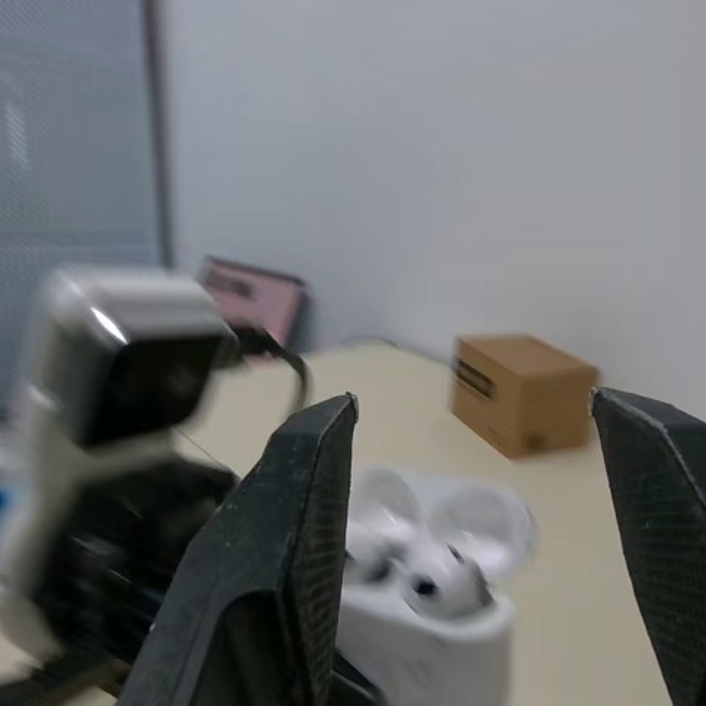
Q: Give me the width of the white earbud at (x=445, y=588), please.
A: Approx. 1.8 cm
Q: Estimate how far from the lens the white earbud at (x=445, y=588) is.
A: Approx. 12.5 cm
